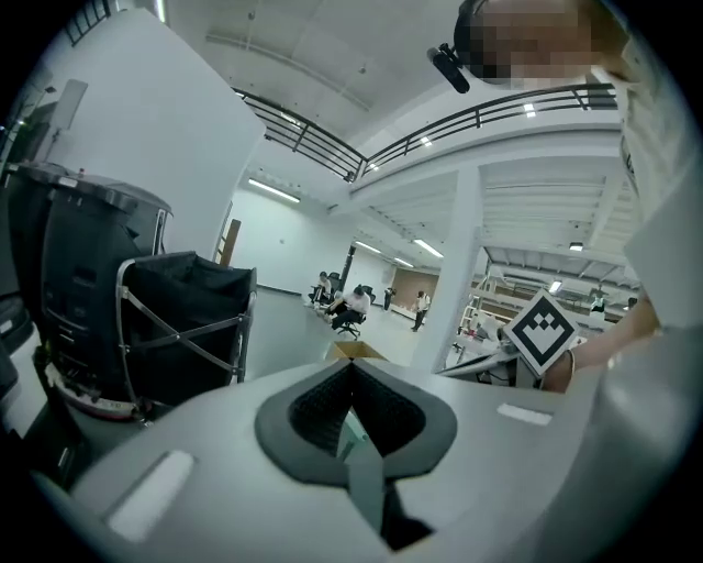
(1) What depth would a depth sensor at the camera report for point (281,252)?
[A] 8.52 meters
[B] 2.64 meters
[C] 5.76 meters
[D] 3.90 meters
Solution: [D]
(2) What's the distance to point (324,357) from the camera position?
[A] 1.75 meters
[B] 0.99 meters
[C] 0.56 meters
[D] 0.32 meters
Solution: [A]
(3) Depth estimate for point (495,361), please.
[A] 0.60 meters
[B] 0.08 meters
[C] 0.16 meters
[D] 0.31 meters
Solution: [C]
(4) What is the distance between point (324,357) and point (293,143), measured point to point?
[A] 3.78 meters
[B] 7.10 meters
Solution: [A]
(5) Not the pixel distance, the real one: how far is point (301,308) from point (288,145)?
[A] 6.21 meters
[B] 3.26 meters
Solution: [B]
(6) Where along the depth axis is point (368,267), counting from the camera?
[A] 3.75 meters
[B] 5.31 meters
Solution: [B]
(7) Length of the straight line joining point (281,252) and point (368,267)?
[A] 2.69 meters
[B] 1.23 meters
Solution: [A]
